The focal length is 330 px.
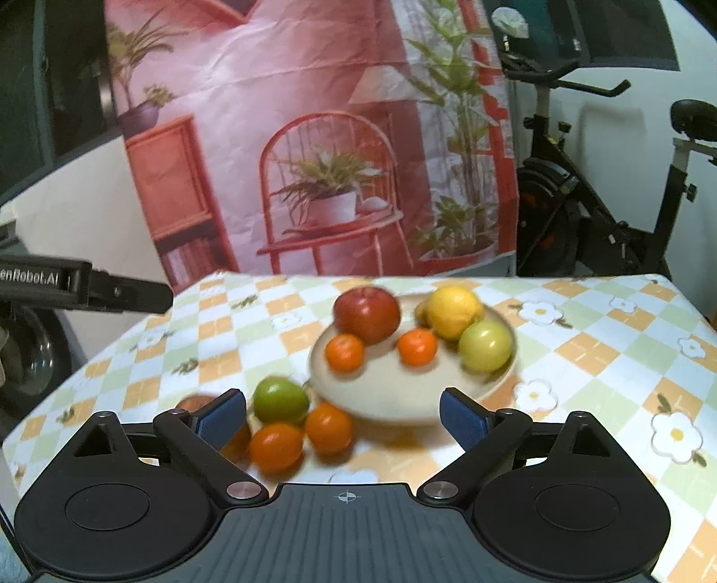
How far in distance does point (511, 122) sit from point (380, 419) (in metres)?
1.31

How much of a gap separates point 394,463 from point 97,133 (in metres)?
1.54

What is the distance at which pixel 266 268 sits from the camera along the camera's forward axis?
0.96m

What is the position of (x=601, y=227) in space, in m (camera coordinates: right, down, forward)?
(0.720, -0.245, 0.715)

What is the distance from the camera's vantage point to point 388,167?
3.111 feet

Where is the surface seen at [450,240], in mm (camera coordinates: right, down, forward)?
(369, -260, 1117)

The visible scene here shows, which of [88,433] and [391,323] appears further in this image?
[391,323]

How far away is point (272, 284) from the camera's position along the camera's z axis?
0.58 metres

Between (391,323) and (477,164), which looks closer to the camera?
(391,323)

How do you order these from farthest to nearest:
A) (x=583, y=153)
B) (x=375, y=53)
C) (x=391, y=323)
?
(x=583, y=153) > (x=375, y=53) > (x=391, y=323)

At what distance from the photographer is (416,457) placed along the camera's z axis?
22.4 cm

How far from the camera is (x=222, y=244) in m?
0.89

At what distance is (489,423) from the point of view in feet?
0.30

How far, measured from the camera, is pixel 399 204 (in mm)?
1010

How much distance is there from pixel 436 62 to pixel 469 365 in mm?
1038

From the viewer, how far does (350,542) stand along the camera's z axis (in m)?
0.04

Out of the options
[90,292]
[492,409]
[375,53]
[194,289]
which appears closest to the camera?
[90,292]

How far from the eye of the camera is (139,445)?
0.08 metres

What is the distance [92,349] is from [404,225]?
1340 millimetres

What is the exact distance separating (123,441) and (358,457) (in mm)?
197

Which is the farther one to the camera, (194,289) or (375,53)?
(375,53)

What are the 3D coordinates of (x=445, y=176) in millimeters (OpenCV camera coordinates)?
(334, -459, 1015)

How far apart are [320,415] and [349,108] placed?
2.930 ft
